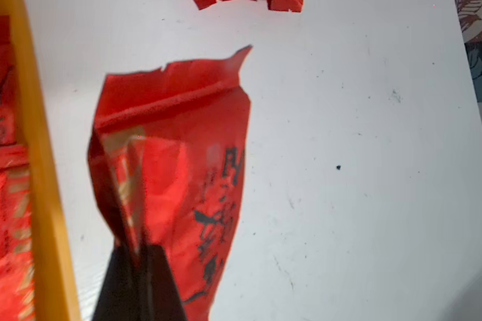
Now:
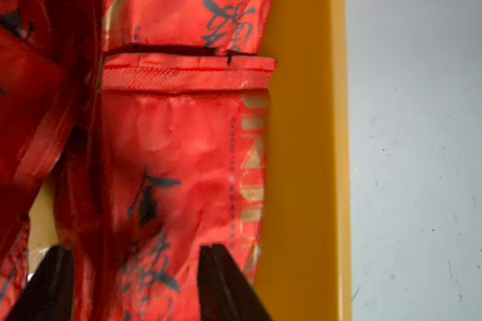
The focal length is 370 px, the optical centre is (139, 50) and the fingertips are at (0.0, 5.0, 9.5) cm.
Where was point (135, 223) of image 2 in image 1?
out of view
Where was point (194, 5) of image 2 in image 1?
out of view
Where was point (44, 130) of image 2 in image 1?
out of view
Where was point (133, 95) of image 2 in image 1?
out of view
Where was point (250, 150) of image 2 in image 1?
[17, 205]
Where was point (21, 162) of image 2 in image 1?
out of view
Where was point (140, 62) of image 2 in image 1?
out of view
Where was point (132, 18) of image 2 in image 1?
out of view
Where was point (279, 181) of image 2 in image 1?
[40, 222]
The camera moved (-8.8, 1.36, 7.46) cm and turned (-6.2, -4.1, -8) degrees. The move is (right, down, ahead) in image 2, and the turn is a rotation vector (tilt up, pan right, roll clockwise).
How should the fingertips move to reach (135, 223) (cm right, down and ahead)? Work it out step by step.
Match in image 1: out of view, so can't triangulate
Depth by eye: about 10.2 cm
Right of the camera: about -0.1 cm
Down from the camera: about 4.5 cm
From the fingertips = (right, down, depth) - fingertips = (-0.1, 4.5, 10.2) - (0.0, 5.0, 9.5) = (-0.1, -0.5, 0.7) cm
Is that point where the fingertips would close? maybe
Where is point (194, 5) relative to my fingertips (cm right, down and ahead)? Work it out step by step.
Match in image 1: out of view, so can't triangulate
Depth by eye: about 10.1 cm
Right of the camera = (x - centre x) * depth / focal length = (194 - 139) * 10.1 / 370 = 1.5 cm
Down from the camera = (y - centre y) * depth / focal length = (5 - 50) * 10.1 / 370 = -1.2 cm
From the fingertips = (right, down, depth) - fingertips = (1.5, -1.2, 10.1) - (0.0, 5.0, 9.5) = (1.5, -6.2, 0.6) cm
Is that point where the fingertips would close? no
